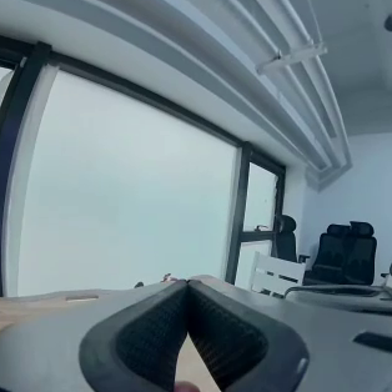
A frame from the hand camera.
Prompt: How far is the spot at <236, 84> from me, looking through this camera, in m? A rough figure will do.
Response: 1.20 m

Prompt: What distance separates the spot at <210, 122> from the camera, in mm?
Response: 1425 mm

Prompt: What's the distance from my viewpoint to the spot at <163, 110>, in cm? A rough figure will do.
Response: 118 cm

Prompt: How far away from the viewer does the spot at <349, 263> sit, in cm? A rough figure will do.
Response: 188 cm

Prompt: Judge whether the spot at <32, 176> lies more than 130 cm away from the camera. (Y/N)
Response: N

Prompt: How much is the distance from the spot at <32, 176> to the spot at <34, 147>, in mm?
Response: 142 mm

